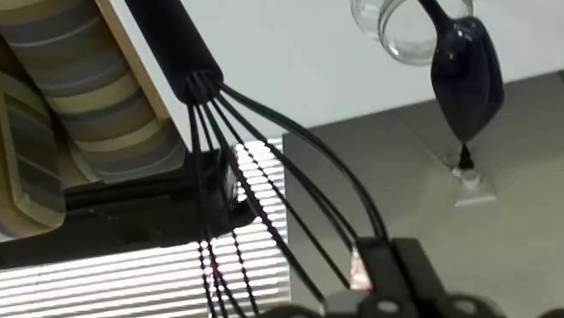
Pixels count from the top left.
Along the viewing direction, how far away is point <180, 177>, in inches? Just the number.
42.7
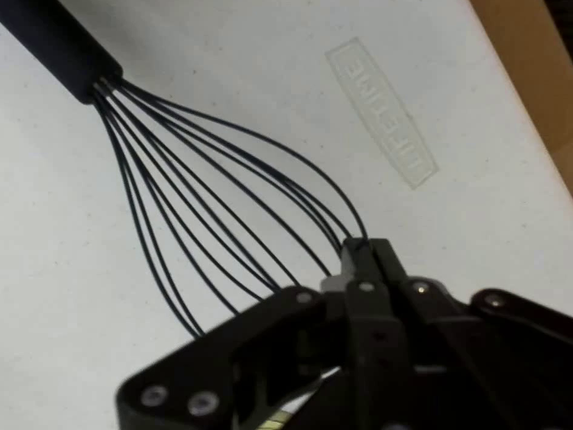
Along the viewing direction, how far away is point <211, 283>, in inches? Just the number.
10.0
